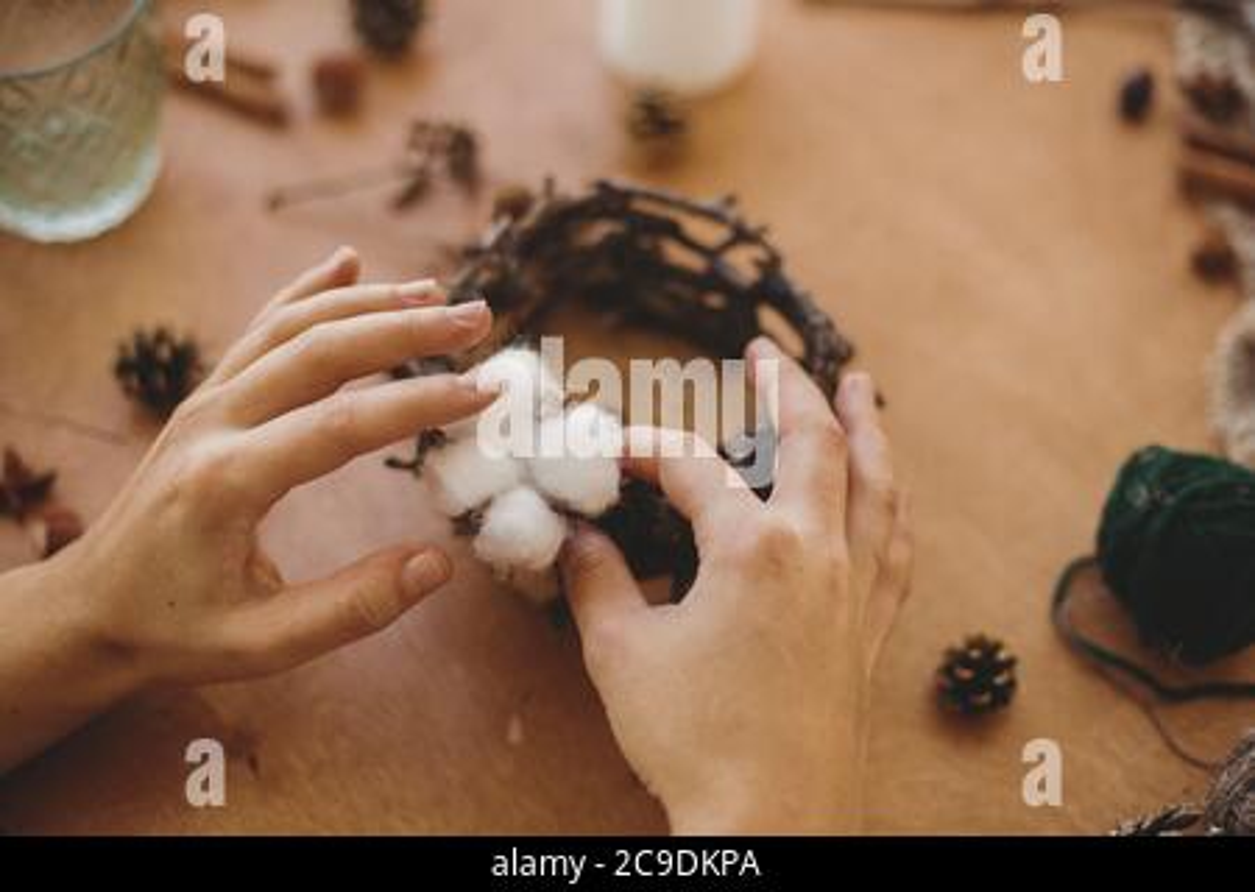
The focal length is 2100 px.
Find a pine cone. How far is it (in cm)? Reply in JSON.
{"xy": [157, 369], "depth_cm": 73.6}
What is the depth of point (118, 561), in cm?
63.8
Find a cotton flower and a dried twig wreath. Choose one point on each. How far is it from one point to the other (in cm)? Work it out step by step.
Cotton flower: pixel (525, 472), depth ≈ 63.8 cm
Dried twig wreath: pixel (637, 288), depth ≈ 74.9 cm
Difference across the image ≈ 7.3 cm
Depth difference = 74.9 − 63.8 = 11.1 cm
Total distance = √(difference across the image² + depth difference²) = √(7.3² + 11.1²) = 13.3 cm
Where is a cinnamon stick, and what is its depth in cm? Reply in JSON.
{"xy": [235, 96], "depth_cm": 84.6}
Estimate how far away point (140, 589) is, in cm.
63.4
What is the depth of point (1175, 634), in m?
0.696
